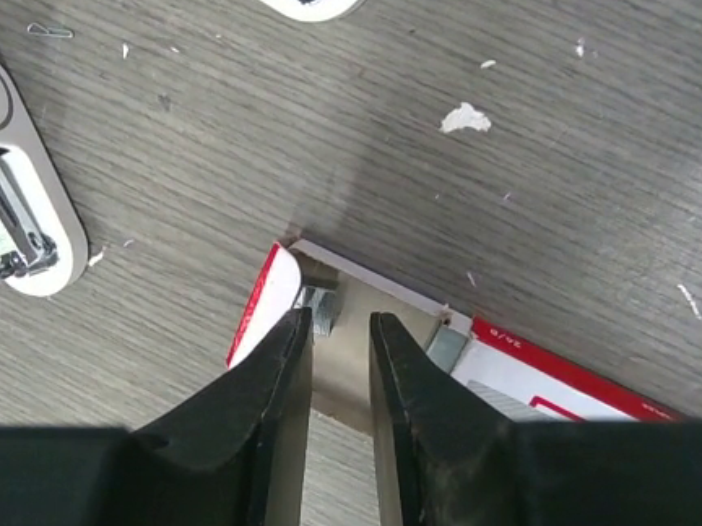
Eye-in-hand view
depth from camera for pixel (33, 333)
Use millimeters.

190 millimeters

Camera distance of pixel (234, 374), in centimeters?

10.2 centimeters

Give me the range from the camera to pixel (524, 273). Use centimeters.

14.9 centimeters

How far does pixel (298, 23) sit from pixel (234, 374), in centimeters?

8.1 centimeters

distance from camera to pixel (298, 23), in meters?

0.141 meters

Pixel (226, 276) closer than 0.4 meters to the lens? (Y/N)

Y

